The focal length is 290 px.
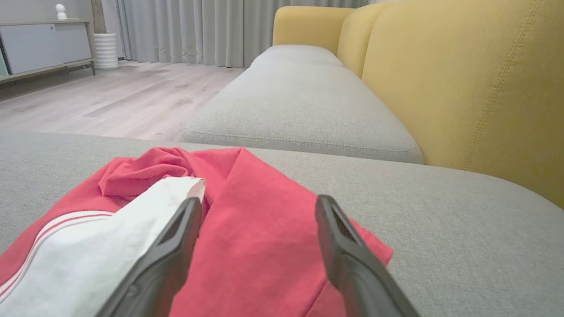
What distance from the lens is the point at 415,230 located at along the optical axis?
0.291 meters

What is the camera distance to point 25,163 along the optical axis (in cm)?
34.0

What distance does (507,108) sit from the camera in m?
0.532

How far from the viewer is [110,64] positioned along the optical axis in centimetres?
307.8

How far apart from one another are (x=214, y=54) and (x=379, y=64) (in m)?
2.933

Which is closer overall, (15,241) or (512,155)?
(15,241)

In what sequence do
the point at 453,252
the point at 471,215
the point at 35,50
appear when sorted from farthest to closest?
1. the point at 35,50
2. the point at 471,215
3. the point at 453,252

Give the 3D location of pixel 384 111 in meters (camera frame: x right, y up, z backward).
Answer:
(0.277, 0.127, -0.818)

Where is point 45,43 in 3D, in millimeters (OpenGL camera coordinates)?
(-1896, 932, -2160)

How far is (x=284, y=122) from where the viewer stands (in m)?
0.659

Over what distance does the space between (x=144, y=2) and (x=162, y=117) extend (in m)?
2.634

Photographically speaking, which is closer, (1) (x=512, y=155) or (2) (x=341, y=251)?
(2) (x=341, y=251)

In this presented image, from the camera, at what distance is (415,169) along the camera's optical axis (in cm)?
44.9

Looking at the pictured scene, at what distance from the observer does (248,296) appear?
144 mm

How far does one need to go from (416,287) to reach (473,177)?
1.011 feet

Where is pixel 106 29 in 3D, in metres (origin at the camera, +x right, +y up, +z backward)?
(-1.971, 1.454, -3.133)

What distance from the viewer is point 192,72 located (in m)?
3.233

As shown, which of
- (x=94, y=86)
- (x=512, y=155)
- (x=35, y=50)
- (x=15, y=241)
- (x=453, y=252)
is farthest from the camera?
(x=94, y=86)

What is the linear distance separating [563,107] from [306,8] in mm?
2598

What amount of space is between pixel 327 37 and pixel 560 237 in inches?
104.28

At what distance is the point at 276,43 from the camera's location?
2852 mm

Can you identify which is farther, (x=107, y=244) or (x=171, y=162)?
(x=171, y=162)

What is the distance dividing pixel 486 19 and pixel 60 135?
2.620 ft
